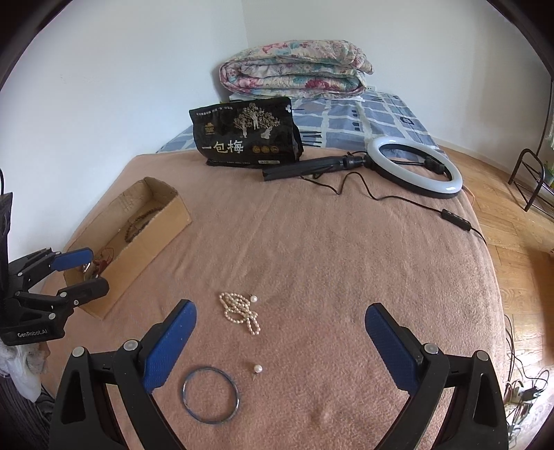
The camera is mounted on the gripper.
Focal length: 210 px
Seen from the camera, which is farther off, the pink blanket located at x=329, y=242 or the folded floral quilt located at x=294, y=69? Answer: The folded floral quilt, it's more distant.
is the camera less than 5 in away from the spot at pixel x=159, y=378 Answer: yes
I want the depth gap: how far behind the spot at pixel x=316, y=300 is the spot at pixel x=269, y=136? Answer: Estimated 5.1 in.
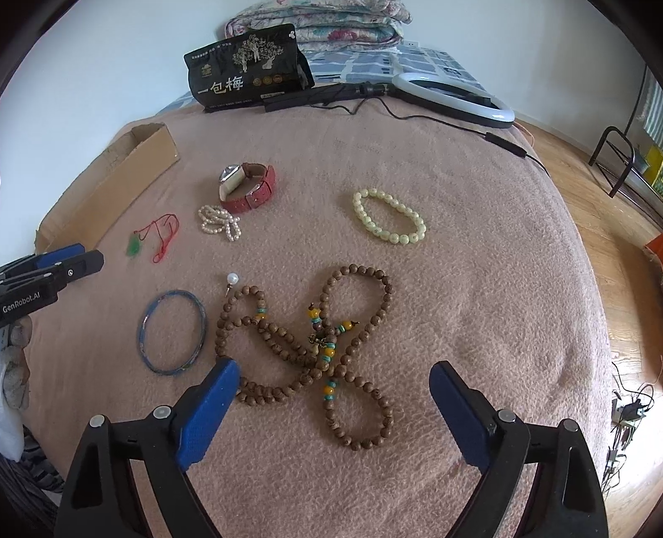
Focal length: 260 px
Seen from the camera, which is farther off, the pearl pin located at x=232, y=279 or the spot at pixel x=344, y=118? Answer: The spot at pixel x=344, y=118, it's more distant.
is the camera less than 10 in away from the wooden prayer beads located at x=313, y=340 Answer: yes
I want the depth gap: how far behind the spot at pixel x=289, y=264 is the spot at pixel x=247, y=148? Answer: Estimated 4.3 in.
